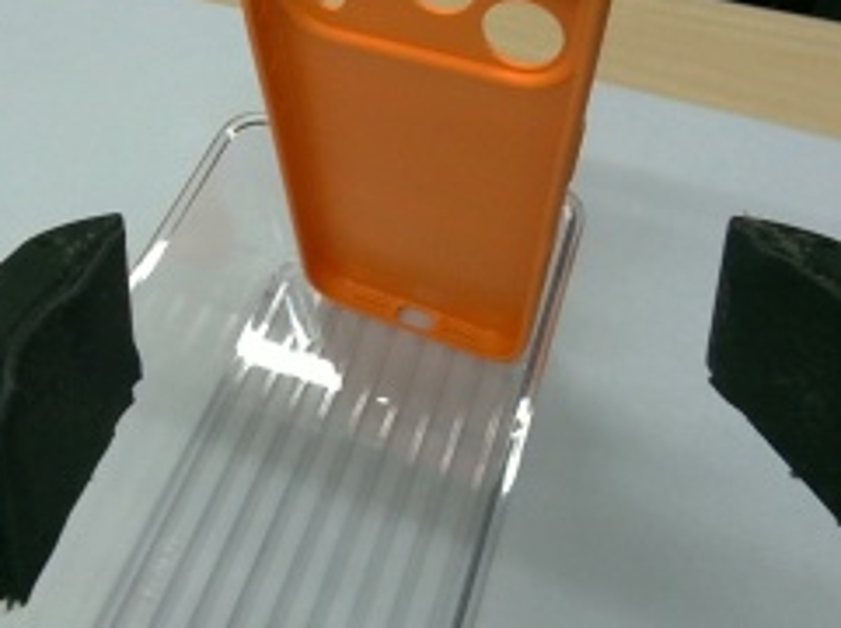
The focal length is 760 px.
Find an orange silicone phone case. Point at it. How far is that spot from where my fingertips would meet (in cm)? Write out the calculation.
Where the fingertips would meet: at (414, 252), depth: about 11.2 cm
Orange silicone phone case: at (423, 113), depth: about 17.9 cm
Forward = object depth - fingertip depth = 17.9 - 11.2 = 6.7 cm
Right of the fingertips: about 0.8 cm
Down from the fingertips: about -2.9 cm
Total distance = sqrt(forward^2 + right^2 + down^2) = sqrt(6.7^2 + 0.8^2 + (-2.9)^2) = 7.3 cm
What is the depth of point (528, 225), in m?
0.193
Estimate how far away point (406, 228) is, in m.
0.217
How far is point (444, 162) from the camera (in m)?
0.188
